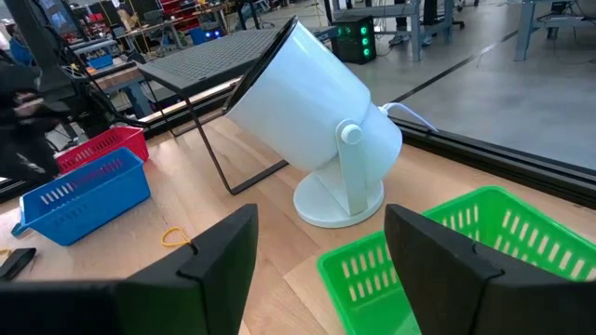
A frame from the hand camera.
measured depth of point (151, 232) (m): 0.384
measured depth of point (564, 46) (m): 2.431
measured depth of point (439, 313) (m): 0.075
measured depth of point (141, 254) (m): 0.353
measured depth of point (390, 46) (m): 3.528
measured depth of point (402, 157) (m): 0.387
